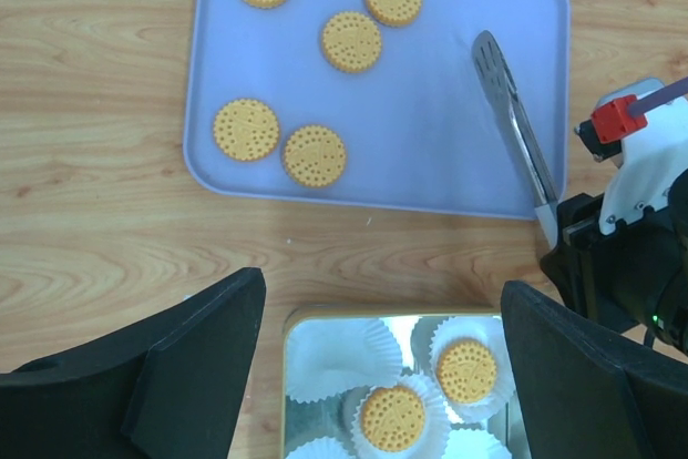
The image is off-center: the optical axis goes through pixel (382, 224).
Camera-frame coordinates of the cookie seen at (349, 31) (x right, y up, z forward), in millimeters?
(-27, 153, 380)
